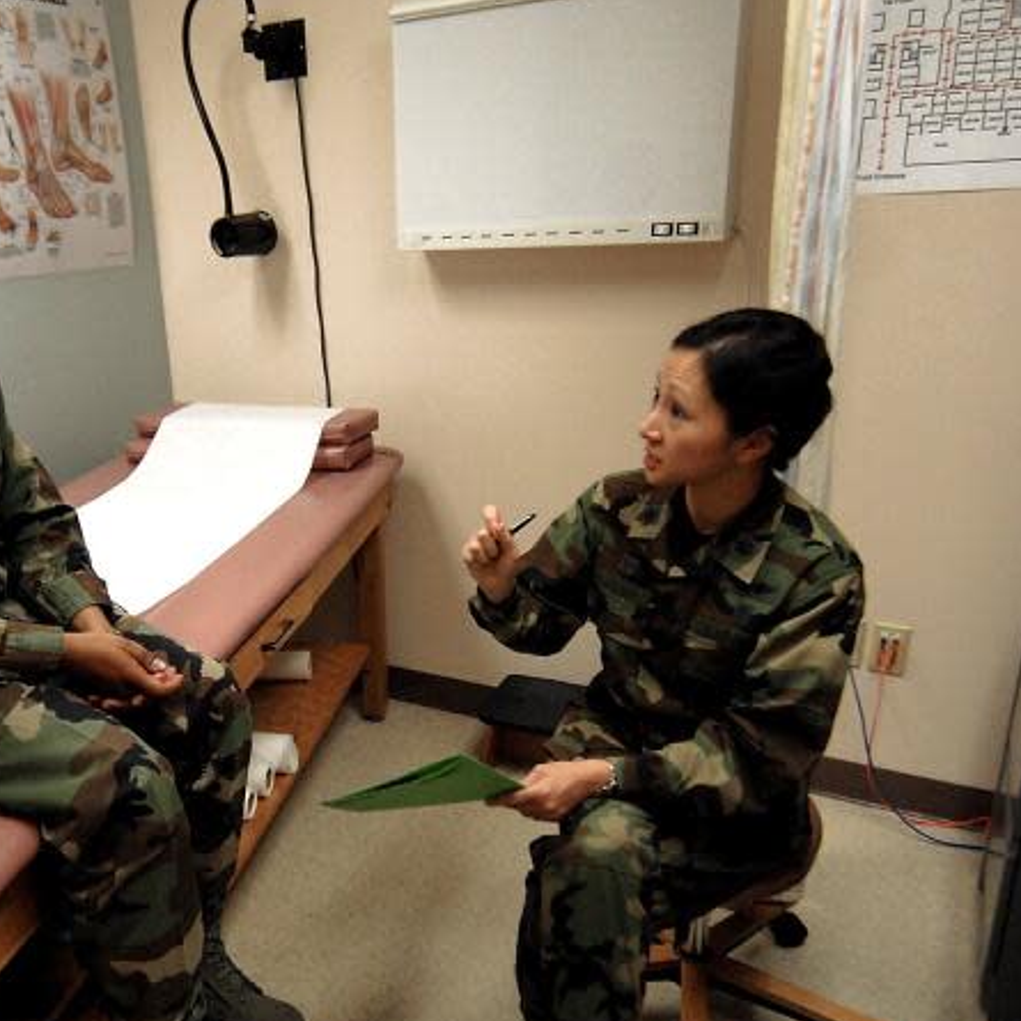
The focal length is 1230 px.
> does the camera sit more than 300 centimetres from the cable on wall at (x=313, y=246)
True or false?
false
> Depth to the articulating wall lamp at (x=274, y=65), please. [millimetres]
2284 millimetres
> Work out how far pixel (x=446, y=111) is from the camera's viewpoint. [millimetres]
2107 millimetres
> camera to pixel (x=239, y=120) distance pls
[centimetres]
241.0 centimetres
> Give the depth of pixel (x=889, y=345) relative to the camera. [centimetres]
194.0 centimetres
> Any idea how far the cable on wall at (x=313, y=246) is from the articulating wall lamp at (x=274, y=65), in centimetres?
33.4 centimetres
